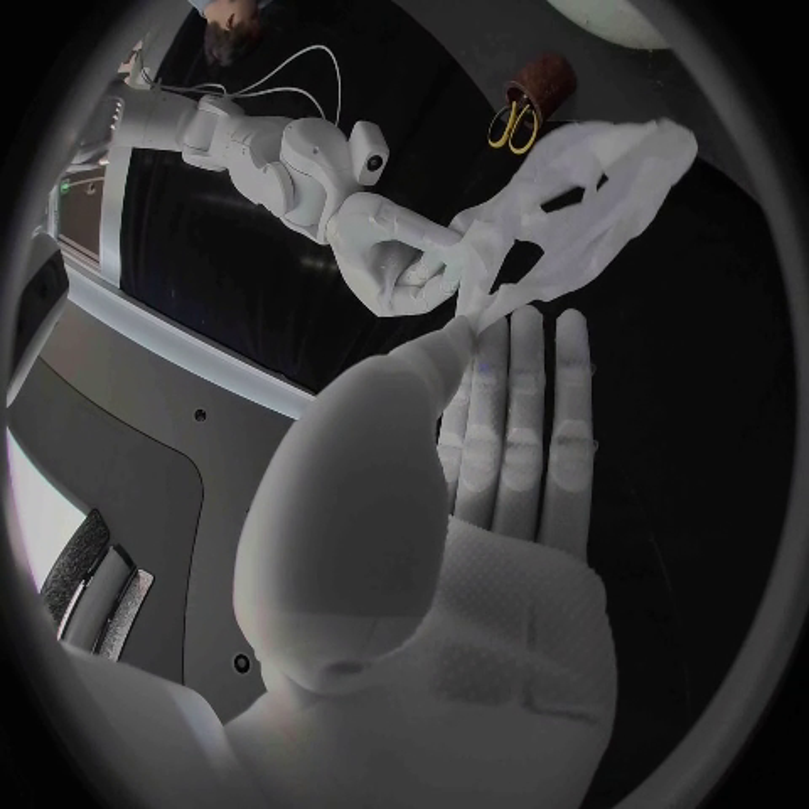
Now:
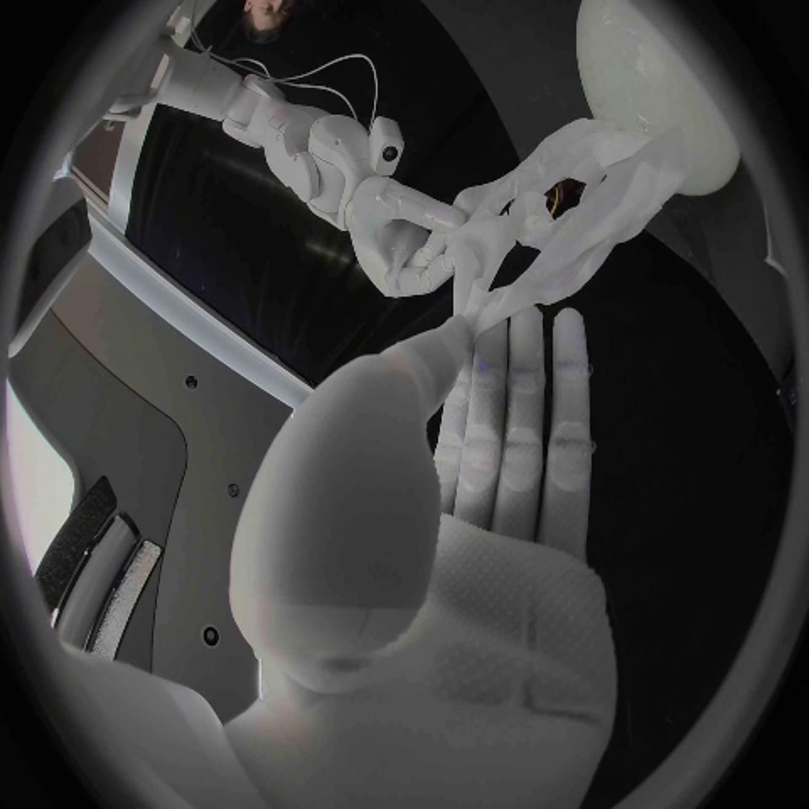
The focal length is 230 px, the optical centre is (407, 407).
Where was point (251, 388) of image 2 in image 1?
[262, 412]
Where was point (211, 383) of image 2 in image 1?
[221, 413]
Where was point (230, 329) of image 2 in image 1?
[233, 357]
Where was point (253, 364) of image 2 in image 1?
[261, 388]
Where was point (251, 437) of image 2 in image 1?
[267, 460]
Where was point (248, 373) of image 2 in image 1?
[257, 397]
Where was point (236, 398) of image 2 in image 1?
[247, 424]
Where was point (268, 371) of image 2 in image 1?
[277, 392]
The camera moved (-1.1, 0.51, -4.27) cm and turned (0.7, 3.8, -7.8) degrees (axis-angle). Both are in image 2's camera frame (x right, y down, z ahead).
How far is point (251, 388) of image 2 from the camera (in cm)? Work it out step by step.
Match in image 1: (262, 412)
Lens distortion: too large to triangulate
Depth ~ 123.6 cm
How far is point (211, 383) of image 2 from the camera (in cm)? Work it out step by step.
Match in image 1: (221, 413)
Lens distortion: too large to triangulate
Depth ~ 102.9 cm
